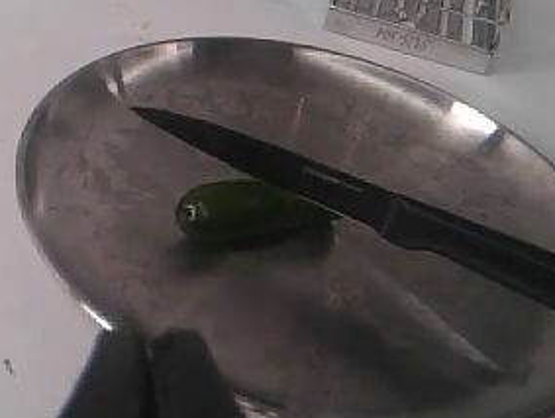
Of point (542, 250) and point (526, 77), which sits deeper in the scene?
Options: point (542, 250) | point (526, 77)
point (526, 77)
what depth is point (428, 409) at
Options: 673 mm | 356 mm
356 mm
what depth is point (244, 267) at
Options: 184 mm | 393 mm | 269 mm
393 mm
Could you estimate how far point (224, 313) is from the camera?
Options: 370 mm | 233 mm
370 mm
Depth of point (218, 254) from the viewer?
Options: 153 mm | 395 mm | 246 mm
395 mm
